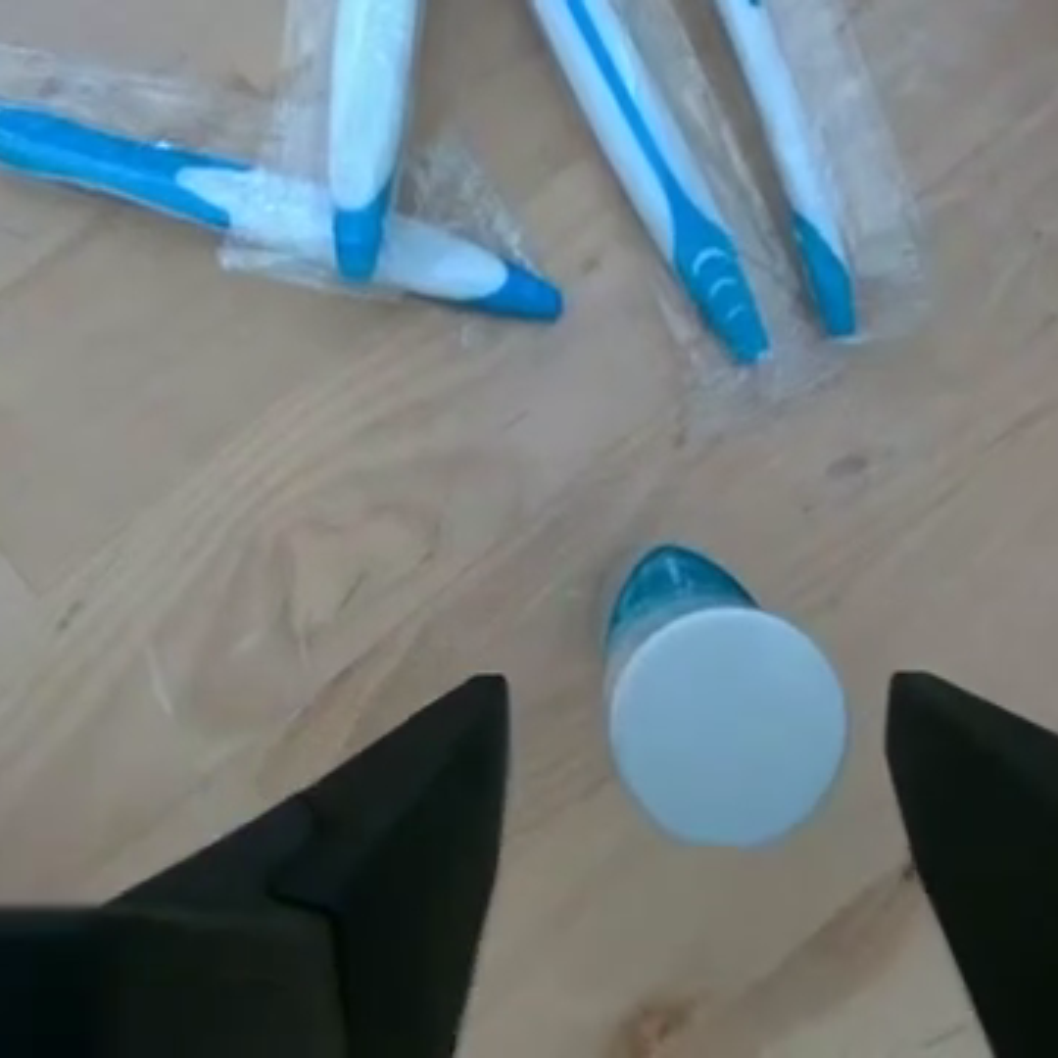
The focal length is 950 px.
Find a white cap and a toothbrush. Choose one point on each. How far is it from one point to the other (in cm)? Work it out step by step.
White cap: pixel (724, 689), depth ≈ 9.9 cm
Toothbrush: pixel (633, 121), depth ≈ 17.6 cm
Offset in the image plane ≈ 9.3 cm
Depth offset = 17.6 - 9.9 = 7.7 cm
Distance = √(offset in the image plane² + depth offset²) = √(9.3² + 7.7²) = 12.1 cm
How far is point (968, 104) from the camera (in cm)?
18.1
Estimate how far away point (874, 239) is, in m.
0.18
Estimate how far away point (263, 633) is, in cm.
18.3
